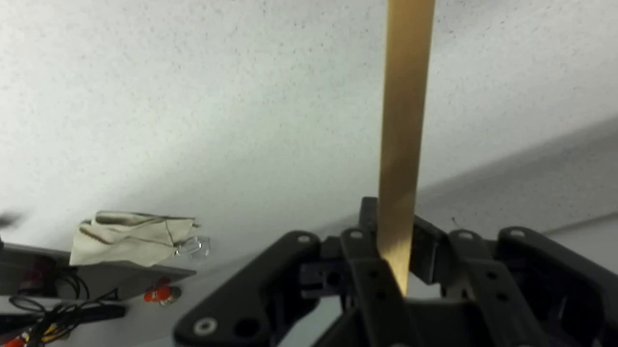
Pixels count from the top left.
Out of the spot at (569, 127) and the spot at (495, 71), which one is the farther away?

spot at (569, 127)

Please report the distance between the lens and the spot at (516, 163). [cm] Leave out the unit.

50.3

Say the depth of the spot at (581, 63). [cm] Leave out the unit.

34.7

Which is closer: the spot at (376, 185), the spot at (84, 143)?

spot at (84, 143)

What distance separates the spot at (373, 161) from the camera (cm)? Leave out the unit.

46.7

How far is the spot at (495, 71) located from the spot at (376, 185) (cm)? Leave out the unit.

23.1

